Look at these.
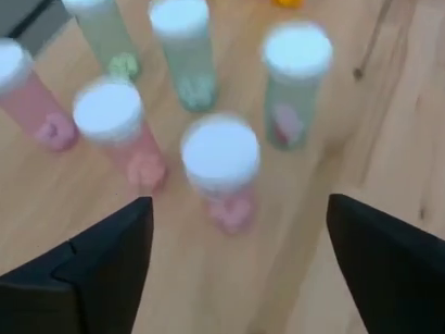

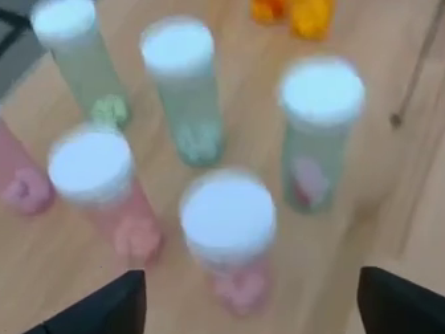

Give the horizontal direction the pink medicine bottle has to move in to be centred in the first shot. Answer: right
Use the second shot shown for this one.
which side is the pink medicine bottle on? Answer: left
